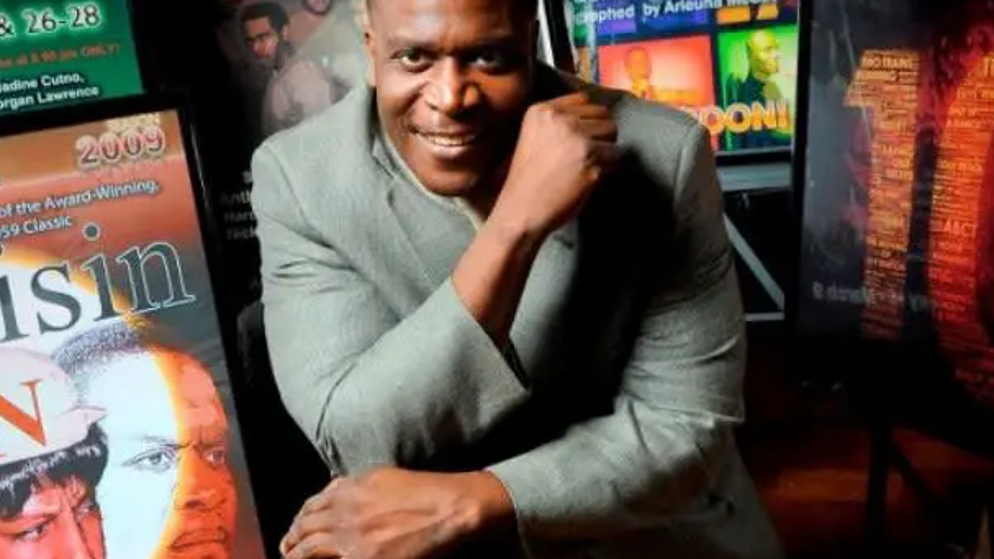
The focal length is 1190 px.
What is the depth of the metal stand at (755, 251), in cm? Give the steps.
Opposite edges: (755, 160), (759, 323)
Actual span ≈ 33.9 cm
Span in pixels = √((759 − 755)² + (323 − 160)²) = 163 px
Distance from the camera = focal length × actual span / span in pixels = 1190 × 33.9 / 163 = 247.5 cm
